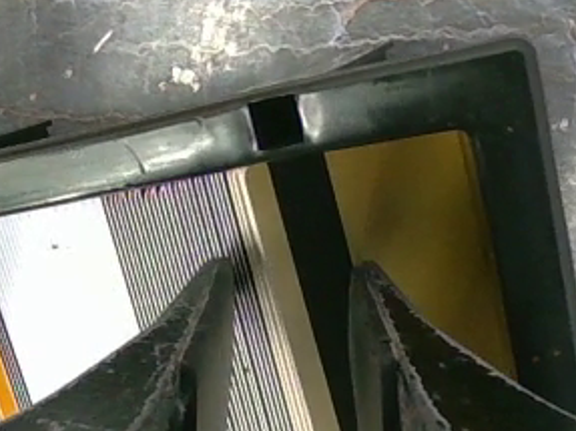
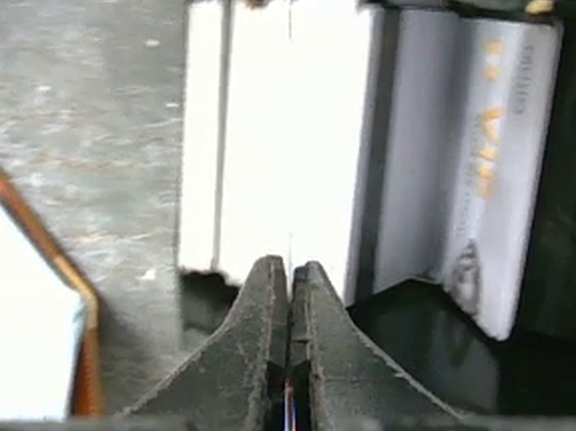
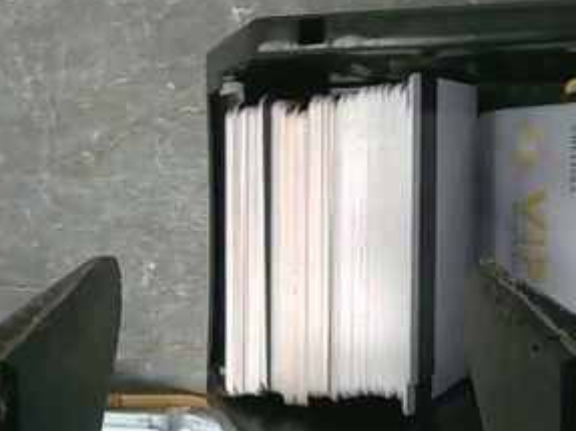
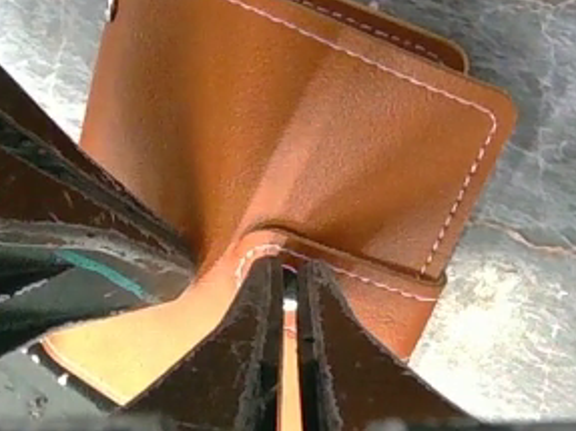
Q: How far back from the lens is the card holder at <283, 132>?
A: 14.6 cm
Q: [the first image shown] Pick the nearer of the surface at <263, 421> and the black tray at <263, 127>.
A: the black tray at <263, 127>
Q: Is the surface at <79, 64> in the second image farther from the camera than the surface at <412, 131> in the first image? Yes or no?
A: yes
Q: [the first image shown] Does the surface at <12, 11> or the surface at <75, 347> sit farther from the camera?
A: the surface at <12, 11>
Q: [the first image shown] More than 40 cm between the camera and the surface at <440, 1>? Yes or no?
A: no
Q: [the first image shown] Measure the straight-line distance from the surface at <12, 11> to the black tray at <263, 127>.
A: 11.7 cm
